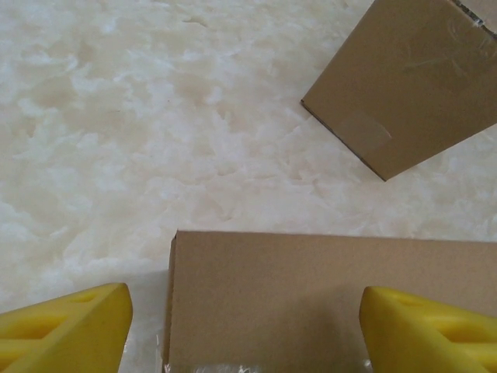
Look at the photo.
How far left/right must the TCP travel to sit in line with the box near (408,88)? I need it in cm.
13.5 to the right
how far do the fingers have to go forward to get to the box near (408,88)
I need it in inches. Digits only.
7.7
